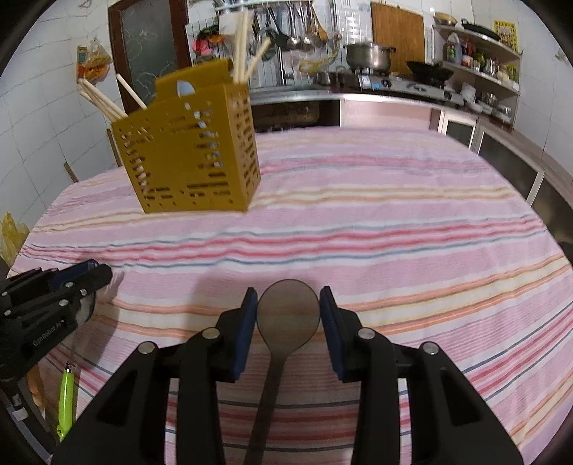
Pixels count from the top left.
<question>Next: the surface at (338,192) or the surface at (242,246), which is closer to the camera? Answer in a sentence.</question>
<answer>The closer one is the surface at (242,246).</answer>
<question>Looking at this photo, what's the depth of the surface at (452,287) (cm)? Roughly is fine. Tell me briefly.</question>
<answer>Roughly 13 cm from the viewpoint.</answer>
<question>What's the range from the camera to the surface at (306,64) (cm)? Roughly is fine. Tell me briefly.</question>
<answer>Depth: 108 cm.</answer>
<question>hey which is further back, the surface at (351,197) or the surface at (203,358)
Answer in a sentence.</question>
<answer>I think the surface at (351,197).</answer>
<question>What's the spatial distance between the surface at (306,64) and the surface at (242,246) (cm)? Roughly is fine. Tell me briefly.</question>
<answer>~141 cm</answer>
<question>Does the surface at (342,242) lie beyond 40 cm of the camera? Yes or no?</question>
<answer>No</answer>
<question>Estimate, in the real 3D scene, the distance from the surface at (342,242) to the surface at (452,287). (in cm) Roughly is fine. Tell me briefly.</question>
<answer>Roughly 10 cm.</answer>
